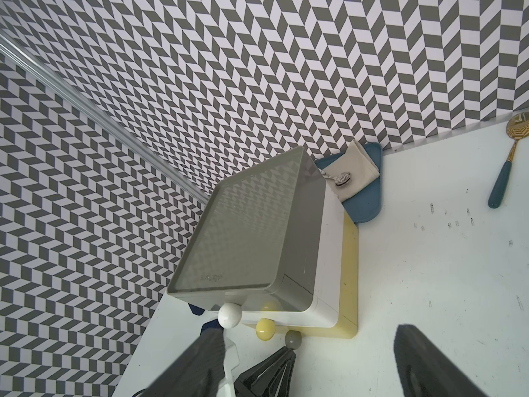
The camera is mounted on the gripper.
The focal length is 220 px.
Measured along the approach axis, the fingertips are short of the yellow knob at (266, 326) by 14.5 centimeters.
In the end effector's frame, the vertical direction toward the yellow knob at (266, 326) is down.
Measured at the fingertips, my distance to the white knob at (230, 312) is 19.4 centimeters.
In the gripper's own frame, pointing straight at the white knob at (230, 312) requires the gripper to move down.
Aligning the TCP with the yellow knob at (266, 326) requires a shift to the left.
